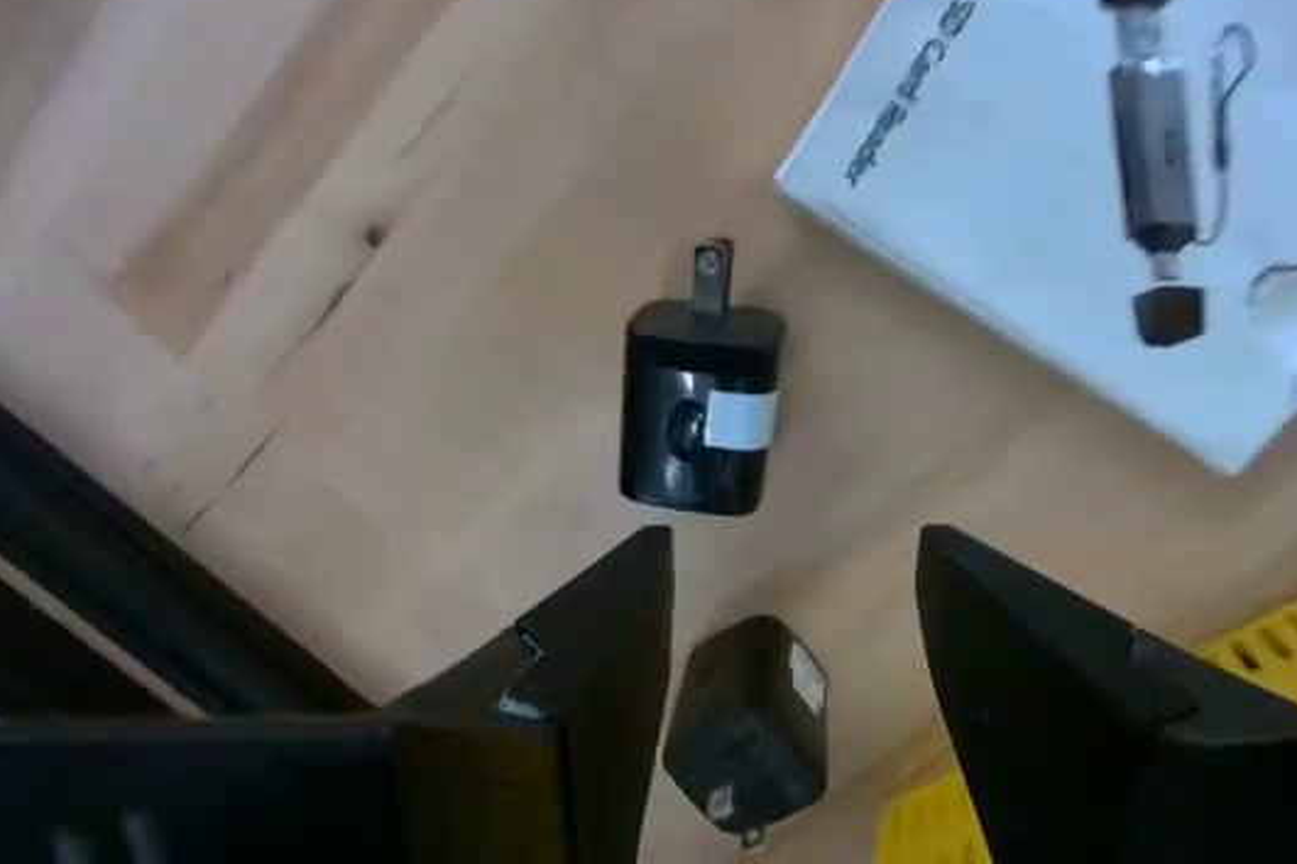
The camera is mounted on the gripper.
Input: With x increasing to the right across the image, is the x-coordinate of the small black block at (745, 747) greater than that of the white card at (1173, 204)?
A. yes B. no
Output: B
Input: Suppose the white card at (1173, 204) and the black clip swapped positions. From the camera's view, which side of the white card at (1173, 204) would the black clip sit on, right or left?
A. right B. left
Output: A
Input: Rejecting the object shown higher in the frame, which of the white card at (1173, 204) or the black clip would be chosen?
A. the white card B. the black clip
Output: B
